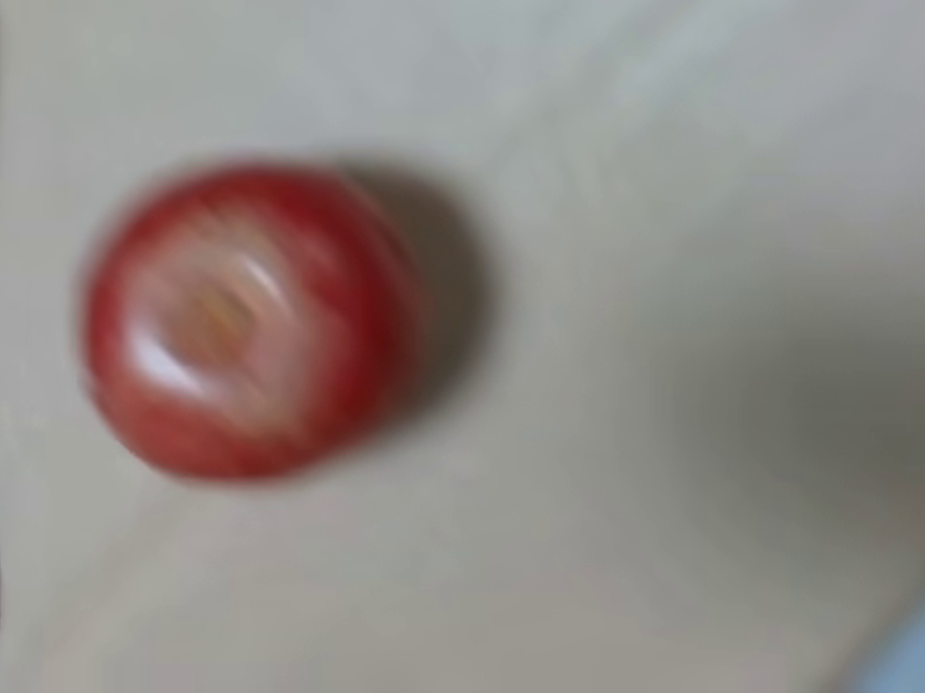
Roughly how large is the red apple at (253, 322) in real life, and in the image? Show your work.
Physical span ≈ 7.1 cm
Opposite edges: (82, 322), (420, 322)
Span in the image = 420 − 82 = 338 px
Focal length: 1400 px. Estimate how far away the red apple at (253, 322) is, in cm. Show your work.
Depth = focal length × physical span / span in the image = 1400 × 7.1 / 338 = 29.4 cm
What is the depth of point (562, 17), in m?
0.366
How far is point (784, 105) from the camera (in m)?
0.364
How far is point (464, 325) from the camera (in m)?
0.354
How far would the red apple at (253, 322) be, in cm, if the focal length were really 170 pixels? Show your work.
Depth = focal length × physical span / span in the image = 170 × 7.1 / 338 = 3.6 cm
